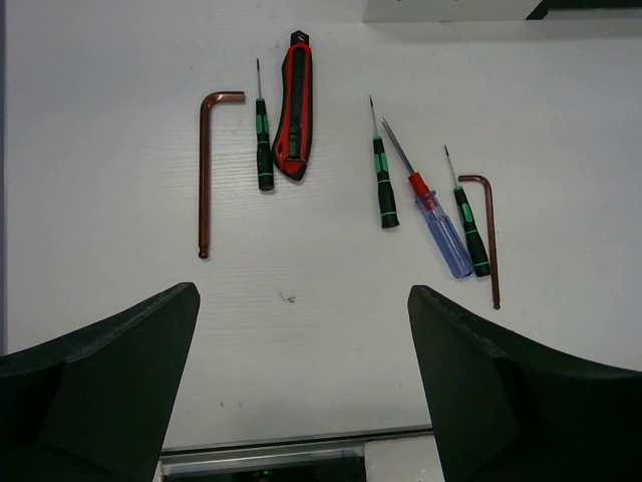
[INFO] sideways move to the hex key at (206,172) (centimeters): 11.1 left
[INFO] the green screwdriver at (263,151) ahead of fingertips along the tool axis (centimeters): 24.9
[INFO] the hex key at (206,172) axial distance ahead of gripper (centimeters): 23.6
